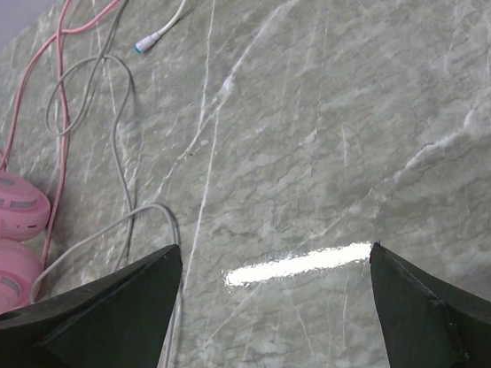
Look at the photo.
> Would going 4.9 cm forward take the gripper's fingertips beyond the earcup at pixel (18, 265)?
no
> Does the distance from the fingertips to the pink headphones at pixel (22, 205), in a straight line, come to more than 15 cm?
yes
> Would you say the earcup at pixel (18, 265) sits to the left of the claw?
yes
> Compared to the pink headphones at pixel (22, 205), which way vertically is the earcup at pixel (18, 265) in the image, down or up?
down
